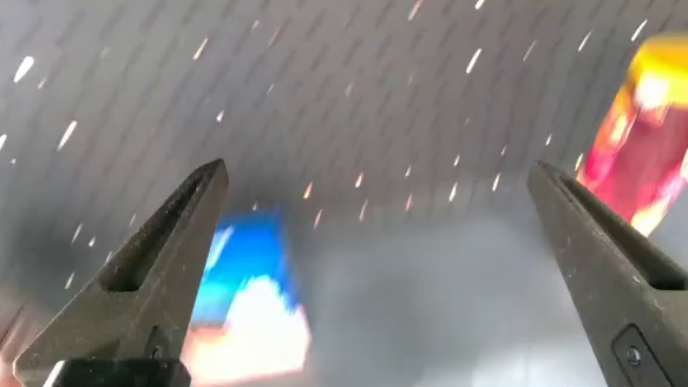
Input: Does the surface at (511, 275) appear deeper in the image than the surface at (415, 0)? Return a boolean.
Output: True
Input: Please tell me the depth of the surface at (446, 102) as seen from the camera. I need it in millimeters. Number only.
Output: 270
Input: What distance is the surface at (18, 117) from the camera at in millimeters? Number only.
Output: 226
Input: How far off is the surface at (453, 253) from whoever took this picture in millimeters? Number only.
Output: 385
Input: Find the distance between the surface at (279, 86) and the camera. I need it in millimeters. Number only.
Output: 220
